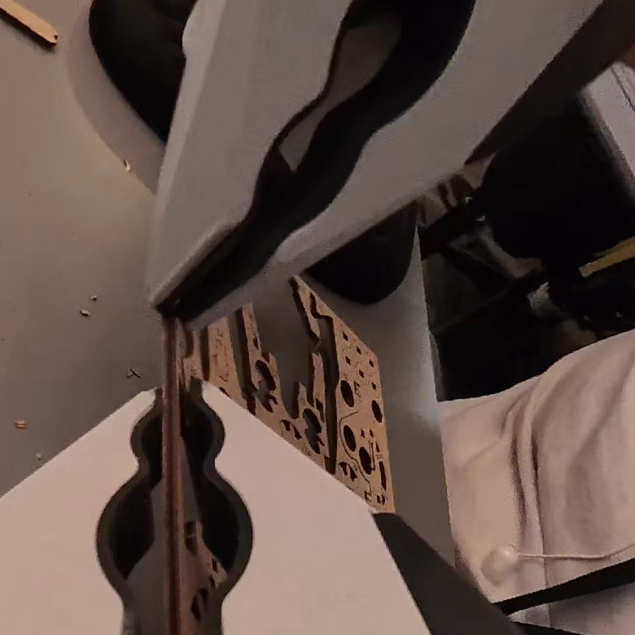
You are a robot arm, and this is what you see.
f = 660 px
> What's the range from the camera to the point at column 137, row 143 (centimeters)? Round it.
27 centimeters
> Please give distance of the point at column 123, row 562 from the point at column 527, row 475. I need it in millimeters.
299 millimeters
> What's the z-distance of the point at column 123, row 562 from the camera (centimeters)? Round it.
9 centimeters
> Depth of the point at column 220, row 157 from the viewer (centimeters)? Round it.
12 centimeters
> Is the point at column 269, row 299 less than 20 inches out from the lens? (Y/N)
Y
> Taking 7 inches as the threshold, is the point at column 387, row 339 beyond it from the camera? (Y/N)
Y
